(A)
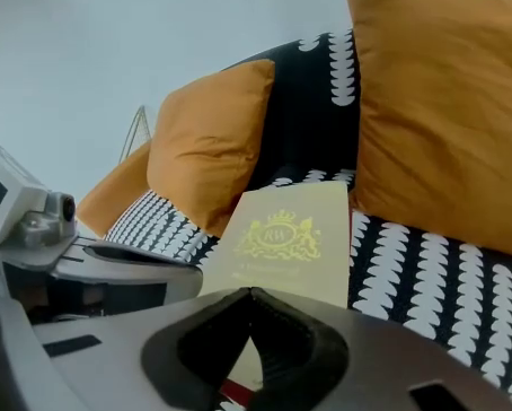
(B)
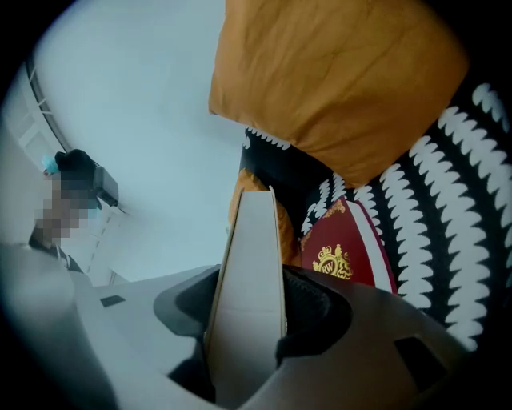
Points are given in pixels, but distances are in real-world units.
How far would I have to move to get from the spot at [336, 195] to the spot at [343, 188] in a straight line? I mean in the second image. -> 0.029 m
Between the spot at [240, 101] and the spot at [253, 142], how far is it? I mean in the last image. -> 0.183 m
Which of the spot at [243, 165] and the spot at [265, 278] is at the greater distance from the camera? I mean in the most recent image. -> The spot at [243, 165]
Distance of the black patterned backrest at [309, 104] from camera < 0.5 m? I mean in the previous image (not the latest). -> Yes
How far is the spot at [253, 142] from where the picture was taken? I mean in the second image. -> 0.318 m
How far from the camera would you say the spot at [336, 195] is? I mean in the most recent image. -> 0.238 m
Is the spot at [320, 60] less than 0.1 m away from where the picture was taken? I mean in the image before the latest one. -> No
